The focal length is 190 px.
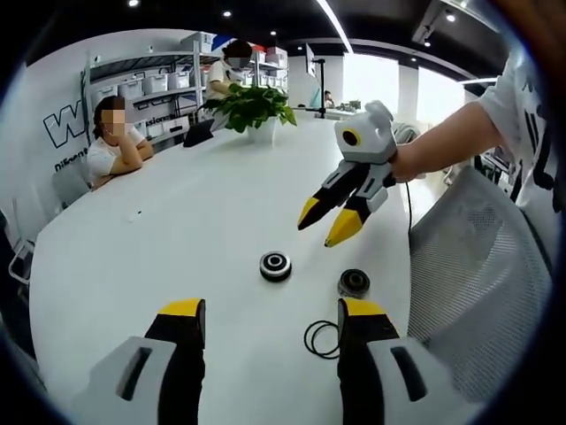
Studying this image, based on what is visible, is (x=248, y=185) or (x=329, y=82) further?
(x=329, y=82)

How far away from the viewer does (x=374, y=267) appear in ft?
0.827

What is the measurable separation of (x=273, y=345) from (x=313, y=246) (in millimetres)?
166

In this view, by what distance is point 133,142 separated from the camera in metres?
0.648

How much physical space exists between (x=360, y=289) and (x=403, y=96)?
5.549 metres

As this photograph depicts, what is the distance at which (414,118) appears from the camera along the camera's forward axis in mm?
3557

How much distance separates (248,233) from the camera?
1.063ft

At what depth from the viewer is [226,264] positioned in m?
0.267

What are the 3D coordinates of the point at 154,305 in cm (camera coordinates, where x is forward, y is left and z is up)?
(19.9, 17.7, -12.7)

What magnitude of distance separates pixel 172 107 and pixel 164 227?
275.0 cm

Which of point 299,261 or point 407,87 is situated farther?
point 407,87

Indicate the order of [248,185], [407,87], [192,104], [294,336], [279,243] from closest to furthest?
[294,336] → [279,243] → [248,185] → [192,104] → [407,87]

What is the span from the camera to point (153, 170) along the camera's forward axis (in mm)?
639

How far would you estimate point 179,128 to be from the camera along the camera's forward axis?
196.5 centimetres

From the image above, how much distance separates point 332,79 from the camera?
13.248ft

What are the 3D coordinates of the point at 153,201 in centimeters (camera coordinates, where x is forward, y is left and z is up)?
(42.8, 34.5, 3.8)

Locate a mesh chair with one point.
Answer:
(478,266)

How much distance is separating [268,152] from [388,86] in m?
5.113
